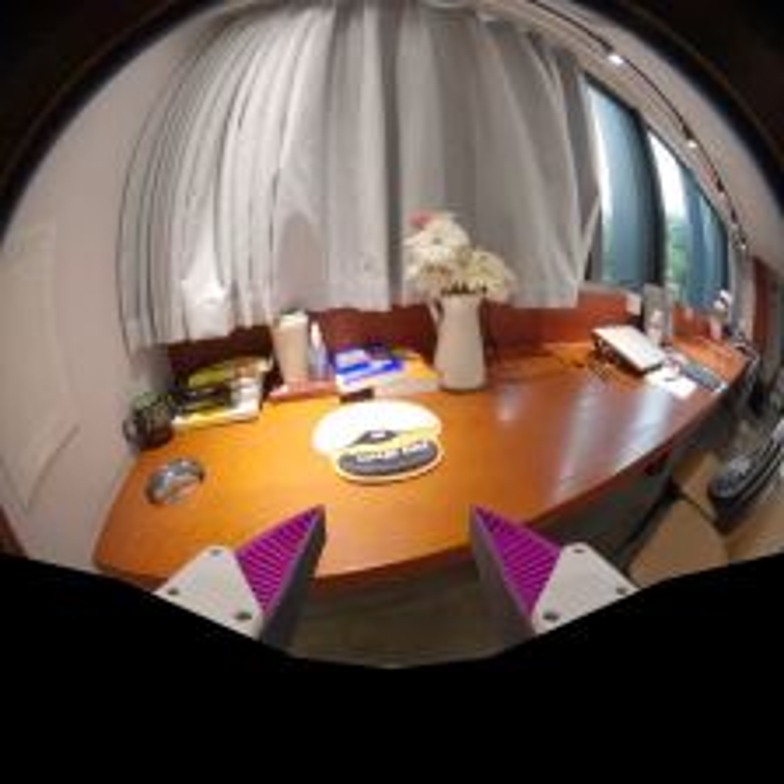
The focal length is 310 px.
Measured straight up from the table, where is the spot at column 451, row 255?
Its height is 0.303 m.
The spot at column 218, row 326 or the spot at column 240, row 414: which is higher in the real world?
The spot at column 218, row 326 is higher.
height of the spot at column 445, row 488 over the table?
Its height is 0.000 m.
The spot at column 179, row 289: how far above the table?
Its height is 0.300 m.
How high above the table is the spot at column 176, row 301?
Its height is 0.278 m.
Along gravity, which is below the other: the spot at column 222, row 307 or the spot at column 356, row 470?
It's the spot at column 356, row 470.
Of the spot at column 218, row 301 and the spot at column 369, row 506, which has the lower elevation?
It's the spot at column 369, row 506.
